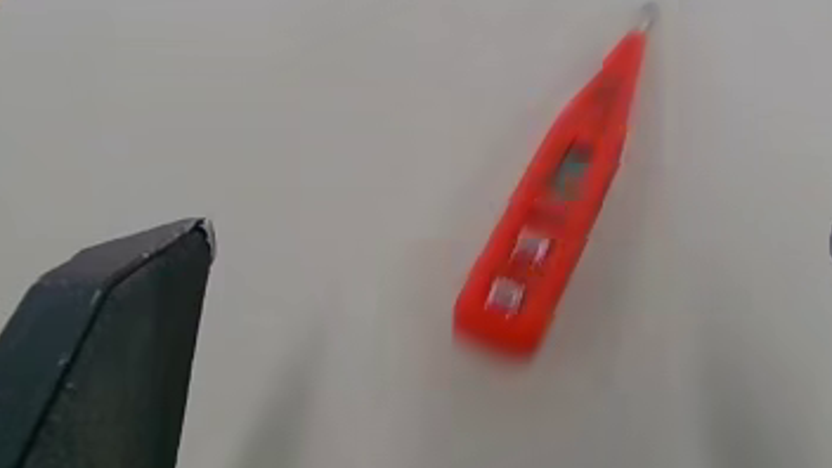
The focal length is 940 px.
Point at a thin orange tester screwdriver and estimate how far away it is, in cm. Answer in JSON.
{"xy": [516, 282], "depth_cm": 17.0}
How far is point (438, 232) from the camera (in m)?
0.183
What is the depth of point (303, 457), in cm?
15.5
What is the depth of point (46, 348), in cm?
6.9
